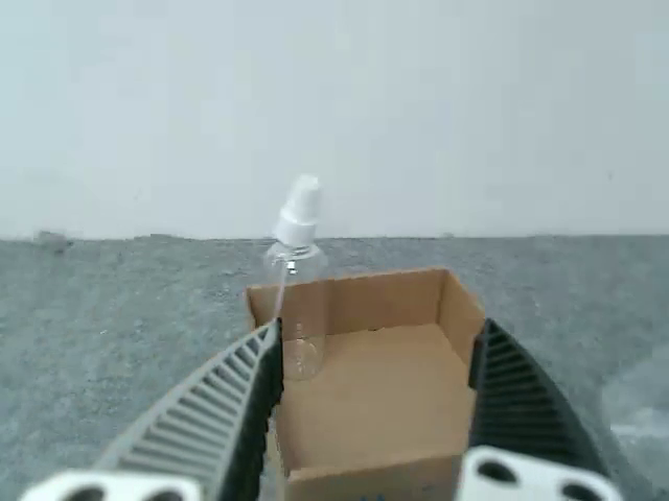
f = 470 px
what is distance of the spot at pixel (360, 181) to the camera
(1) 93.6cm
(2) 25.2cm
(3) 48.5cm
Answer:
3
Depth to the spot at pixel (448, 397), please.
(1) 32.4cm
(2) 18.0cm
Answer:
1
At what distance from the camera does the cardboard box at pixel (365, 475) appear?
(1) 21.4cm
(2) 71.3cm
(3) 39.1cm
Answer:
1
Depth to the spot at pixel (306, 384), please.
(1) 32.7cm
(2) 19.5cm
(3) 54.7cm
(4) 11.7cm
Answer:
1
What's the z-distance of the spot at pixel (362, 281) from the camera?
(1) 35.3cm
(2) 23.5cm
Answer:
1
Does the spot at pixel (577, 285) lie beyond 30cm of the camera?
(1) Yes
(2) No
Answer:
1
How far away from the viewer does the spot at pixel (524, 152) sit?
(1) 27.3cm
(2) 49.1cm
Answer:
2
